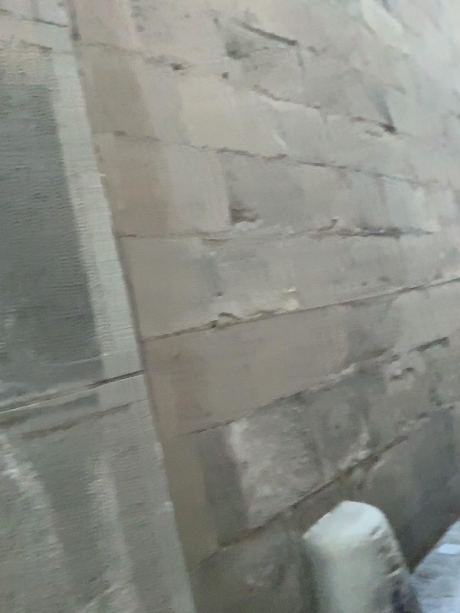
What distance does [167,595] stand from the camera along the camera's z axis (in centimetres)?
133

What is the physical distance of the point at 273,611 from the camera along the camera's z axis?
1.71m

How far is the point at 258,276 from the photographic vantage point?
6.40 ft

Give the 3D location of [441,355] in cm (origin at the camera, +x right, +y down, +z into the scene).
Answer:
(109, 25, 292)

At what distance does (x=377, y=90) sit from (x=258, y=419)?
6.65 feet

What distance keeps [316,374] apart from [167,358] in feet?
2.32

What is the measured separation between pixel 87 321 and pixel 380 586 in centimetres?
129

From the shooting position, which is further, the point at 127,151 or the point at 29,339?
the point at 127,151

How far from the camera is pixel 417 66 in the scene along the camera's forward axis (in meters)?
3.66

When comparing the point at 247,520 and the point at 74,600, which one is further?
the point at 247,520

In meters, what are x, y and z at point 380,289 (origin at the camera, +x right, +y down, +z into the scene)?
(0.68, -0.08, 2.57)

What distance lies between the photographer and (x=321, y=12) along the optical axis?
8.79 feet

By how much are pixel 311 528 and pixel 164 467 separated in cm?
76

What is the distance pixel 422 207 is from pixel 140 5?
1.93 m

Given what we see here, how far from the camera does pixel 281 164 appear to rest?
7.19 ft

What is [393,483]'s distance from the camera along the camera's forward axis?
7.66 ft

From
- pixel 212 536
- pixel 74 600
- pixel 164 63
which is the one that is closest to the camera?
pixel 74 600

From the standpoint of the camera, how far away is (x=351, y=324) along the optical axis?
2.33 metres

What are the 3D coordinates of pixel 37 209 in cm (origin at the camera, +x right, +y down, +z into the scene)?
(-43, -22, 126)

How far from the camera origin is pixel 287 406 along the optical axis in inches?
76.3

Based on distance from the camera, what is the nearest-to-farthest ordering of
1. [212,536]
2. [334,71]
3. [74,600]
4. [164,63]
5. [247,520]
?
1. [74,600]
2. [212,536]
3. [247,520]
4. [164,63]
5. [334,71]

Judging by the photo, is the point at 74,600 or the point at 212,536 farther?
the point at 212,536

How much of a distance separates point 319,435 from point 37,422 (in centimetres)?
114
